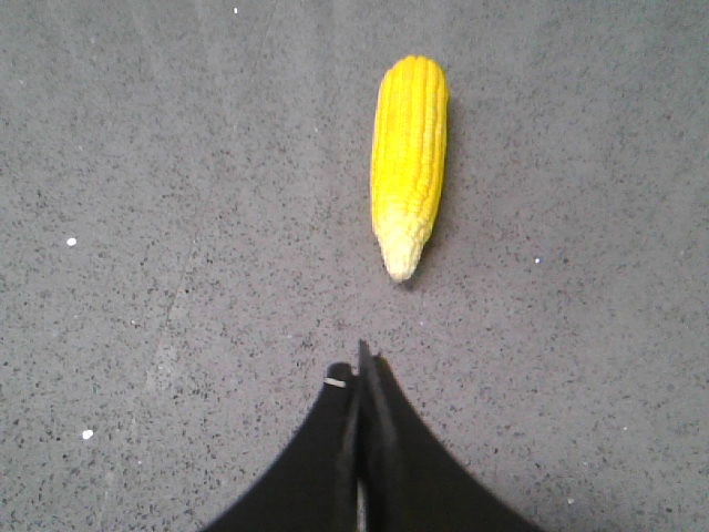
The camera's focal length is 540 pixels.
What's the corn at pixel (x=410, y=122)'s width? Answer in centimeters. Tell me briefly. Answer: The width across the corn at pixel (x=410, y=122) works out to 4.5cm.
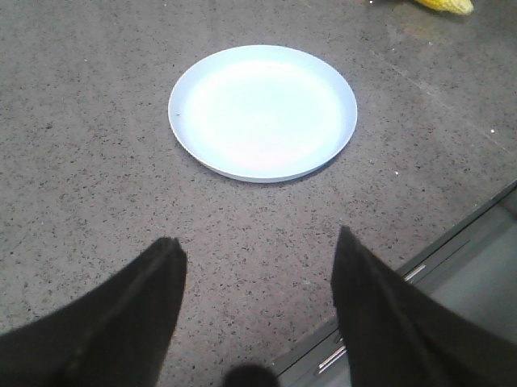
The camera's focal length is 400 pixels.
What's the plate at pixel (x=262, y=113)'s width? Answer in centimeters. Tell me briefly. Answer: The width across the plate at pixel (x=262, y=113) works out to 18.2cm.
